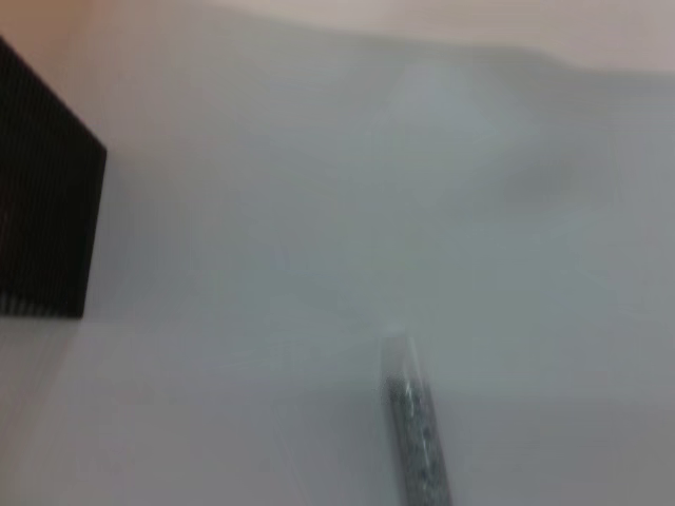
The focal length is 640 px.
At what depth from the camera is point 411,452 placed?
21.5 centimetres

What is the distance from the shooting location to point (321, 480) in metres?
0.222

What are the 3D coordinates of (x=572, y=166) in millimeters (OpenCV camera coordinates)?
(93, -35, 250)

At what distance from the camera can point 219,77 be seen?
26.4 centimetres

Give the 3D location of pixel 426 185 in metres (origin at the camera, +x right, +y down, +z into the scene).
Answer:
(0.037, -0.027, 0.248)

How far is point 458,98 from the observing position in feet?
0.851

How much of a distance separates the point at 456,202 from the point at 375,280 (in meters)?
0.044

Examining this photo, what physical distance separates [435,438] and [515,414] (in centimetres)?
3.1

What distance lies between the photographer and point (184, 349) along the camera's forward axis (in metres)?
0.235

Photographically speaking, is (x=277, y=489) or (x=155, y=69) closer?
(x=277, y=489)

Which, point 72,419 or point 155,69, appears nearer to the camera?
point 72,419

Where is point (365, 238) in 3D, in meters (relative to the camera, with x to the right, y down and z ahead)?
(0.013, -0.007, 0.243)

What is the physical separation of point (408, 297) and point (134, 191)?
11.4 cm

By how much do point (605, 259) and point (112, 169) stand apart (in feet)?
0.628

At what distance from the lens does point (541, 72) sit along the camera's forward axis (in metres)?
0.262

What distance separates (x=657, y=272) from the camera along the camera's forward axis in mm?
237

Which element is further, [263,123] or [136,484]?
[263,123]

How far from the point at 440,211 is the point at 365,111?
0.052 metres

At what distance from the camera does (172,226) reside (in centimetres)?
24.7

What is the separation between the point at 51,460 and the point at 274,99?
158mm

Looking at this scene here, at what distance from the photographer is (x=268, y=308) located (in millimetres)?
237
